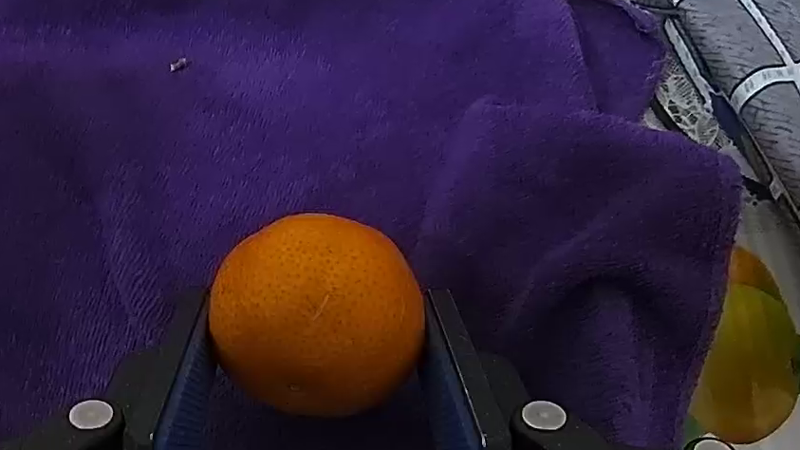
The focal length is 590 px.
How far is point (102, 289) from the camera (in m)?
0.149
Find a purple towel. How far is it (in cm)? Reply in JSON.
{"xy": [28, 158], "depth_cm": 17.9}
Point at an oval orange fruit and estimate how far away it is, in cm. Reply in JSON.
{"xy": [318, 325], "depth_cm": 9.6}
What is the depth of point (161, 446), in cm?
7.0
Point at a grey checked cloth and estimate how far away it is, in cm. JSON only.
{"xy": [756, 21], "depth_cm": 15.5}
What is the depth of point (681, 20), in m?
0.170
